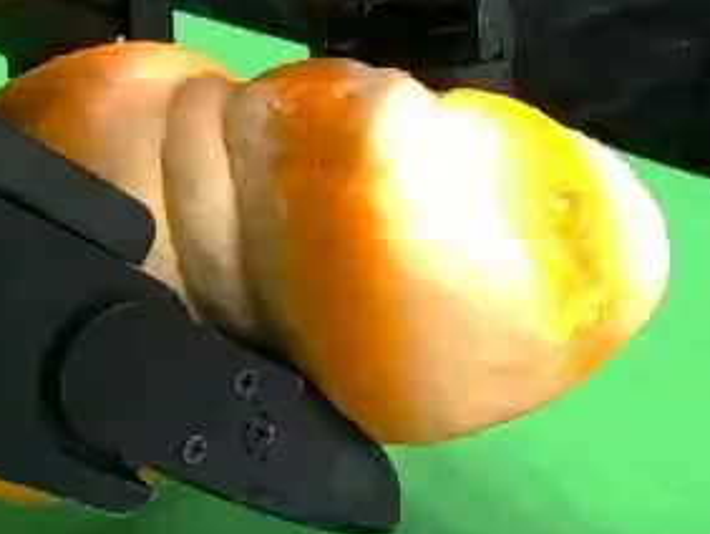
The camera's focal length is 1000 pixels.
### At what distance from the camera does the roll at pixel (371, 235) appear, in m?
It's about 0.109 m away.

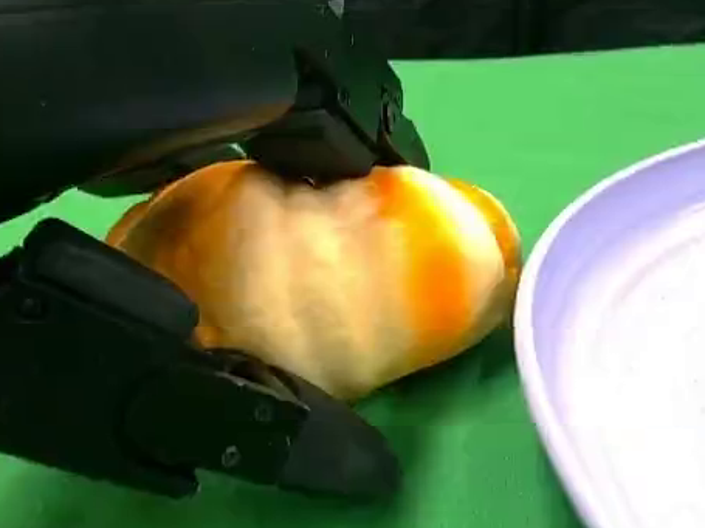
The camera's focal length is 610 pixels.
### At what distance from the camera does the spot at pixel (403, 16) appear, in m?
It's about 0.708 m away.

